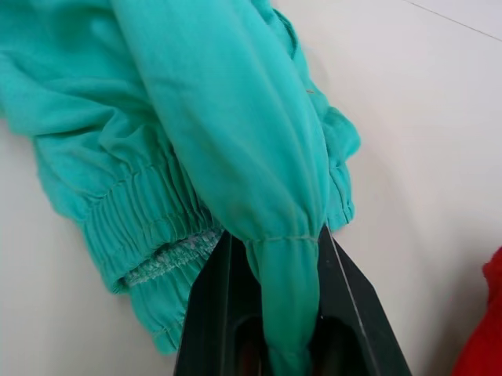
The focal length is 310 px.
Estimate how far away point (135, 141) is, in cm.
10.1
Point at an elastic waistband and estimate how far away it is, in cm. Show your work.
Location: (148, 218)
Edge pixels: (115, 184), (159, 248)
Span in pixels = √((159 − 115)² + (248 − 184)²) = 78 px
Physical span ≈ 2.6 cm
Depth = focal length × physical span / span in pixels = 310 × 2.6 / 78 = 10.3 cm
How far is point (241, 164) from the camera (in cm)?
6.1
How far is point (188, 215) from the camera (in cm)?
9.6
